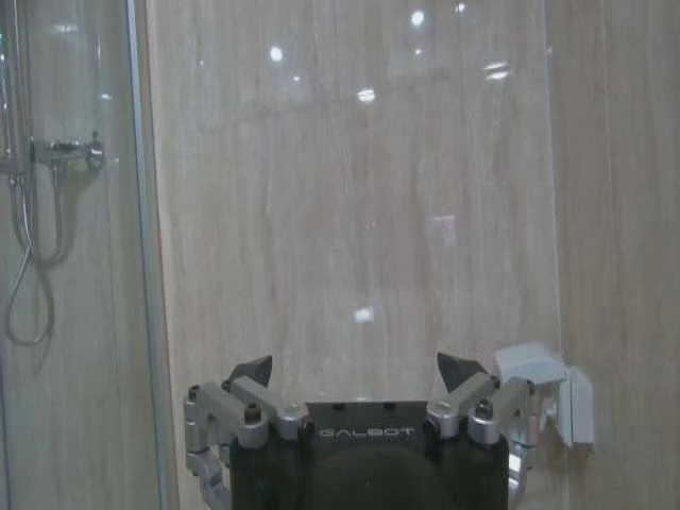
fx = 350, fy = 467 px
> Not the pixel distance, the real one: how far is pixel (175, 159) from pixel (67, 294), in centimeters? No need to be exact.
51 centimeters
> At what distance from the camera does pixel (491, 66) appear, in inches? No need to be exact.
32 inches
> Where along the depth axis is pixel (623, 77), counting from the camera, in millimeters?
504 millimeters
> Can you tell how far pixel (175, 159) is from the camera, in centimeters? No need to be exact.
105 centimeters
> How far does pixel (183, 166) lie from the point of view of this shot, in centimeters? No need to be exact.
104 centimeters
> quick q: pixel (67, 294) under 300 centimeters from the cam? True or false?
True
